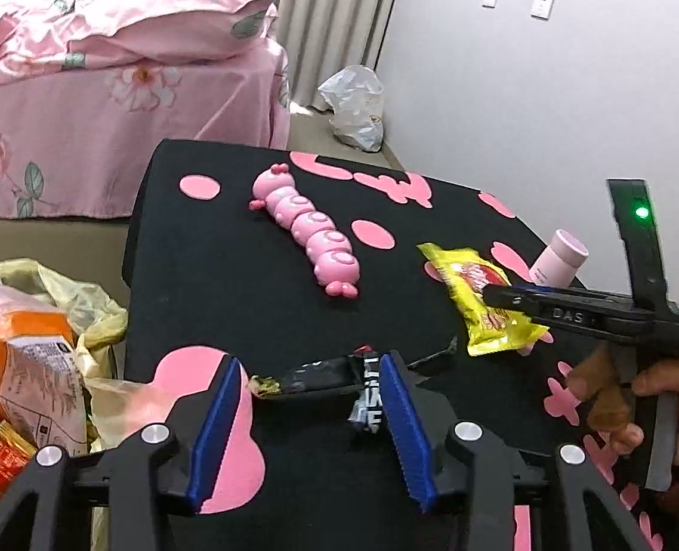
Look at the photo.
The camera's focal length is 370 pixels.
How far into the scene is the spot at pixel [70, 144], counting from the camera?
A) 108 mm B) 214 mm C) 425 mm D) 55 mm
C)
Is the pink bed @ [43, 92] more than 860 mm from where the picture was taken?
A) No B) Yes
A)
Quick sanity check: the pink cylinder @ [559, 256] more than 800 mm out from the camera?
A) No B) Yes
A)
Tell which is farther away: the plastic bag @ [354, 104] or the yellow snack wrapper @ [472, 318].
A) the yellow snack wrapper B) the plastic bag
B)
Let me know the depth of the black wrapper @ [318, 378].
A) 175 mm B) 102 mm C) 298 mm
A)
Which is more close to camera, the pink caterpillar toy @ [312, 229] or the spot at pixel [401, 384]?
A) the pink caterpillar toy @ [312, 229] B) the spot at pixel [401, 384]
B)
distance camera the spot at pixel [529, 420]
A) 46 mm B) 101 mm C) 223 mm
C)
